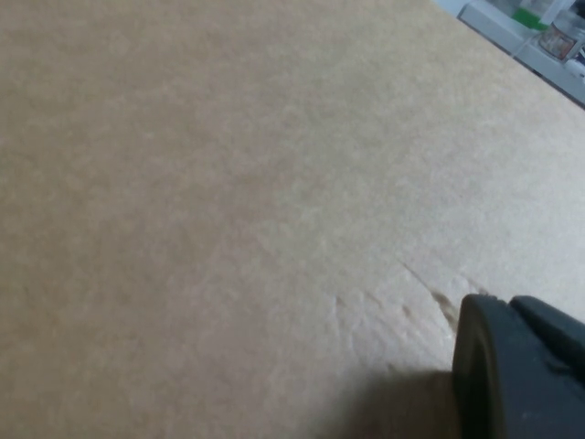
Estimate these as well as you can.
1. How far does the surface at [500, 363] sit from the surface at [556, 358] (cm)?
About 1.3 centimetres.
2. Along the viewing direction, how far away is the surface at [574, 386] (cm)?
About 8.3 centimetres.
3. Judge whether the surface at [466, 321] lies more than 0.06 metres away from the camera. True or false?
True.
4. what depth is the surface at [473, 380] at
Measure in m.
About 0.103 metres.
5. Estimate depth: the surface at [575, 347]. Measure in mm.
About 94 millimetres.
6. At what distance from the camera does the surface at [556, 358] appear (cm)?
About 9.3 centimetres.
